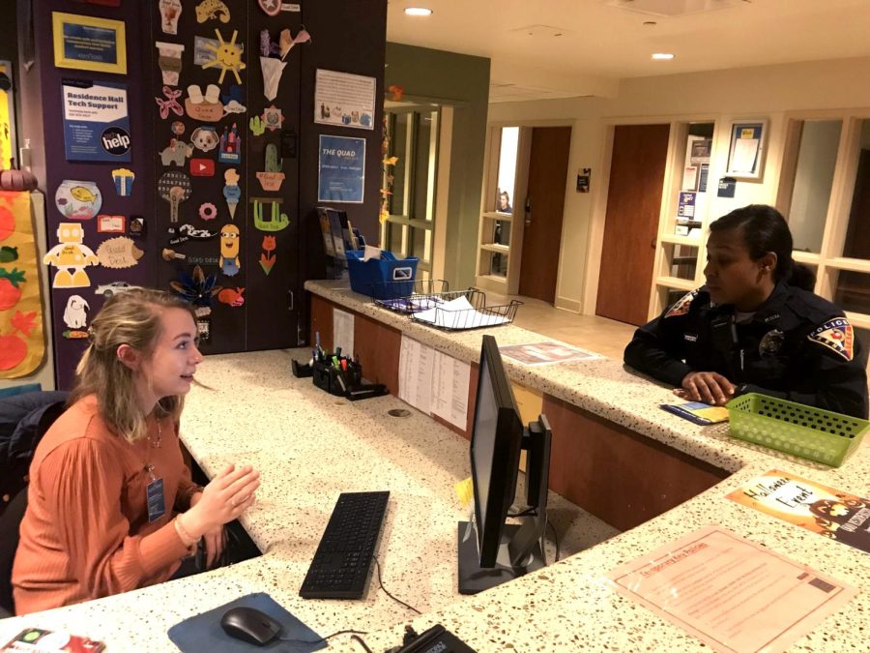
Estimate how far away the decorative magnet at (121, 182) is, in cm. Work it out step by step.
Edge pixels: (123, 168), (123, 196)
Physical size ≈ 10.0 cm
Size in pixels = 196 - 168 = 28 px
Focal length ≈ 680 px
Distance from the camera = focal length * physical size / size in pixels = 680 * 10.0 / 28 = 242.9 cm
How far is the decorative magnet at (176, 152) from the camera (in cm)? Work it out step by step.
Edge pixels: (160, 152), (192, 152)
Physical size ≈ 11.6 cm
Size in pixels = 192 - 160 = 32 px
Distance from the camera = focal length * physical size / size in pixels = 680 * 11.6 / 32 = 246.5 cm
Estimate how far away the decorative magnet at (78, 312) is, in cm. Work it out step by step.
Edge pixels: (76, 294), (76, 329)
Physical size ≈ 12.5 cm
Size in pixels = 329 - 294 = 35 px
Distance from the camera = focal length * physical size / size in pixels = 680 * 12.5 / 35 = 242.9 cm
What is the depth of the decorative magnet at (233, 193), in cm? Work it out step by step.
Edge pixels: (229, 168), (233, 218)
Physical size ≈ 19.0 cm
Size in pixels = sqrt((233 - 229)^2 + (218 - 168)^2) = 50 px
Distance from the camera = focal length * physical size / size in pixels = 680 * 19.0 / 50 = 258.4 cm
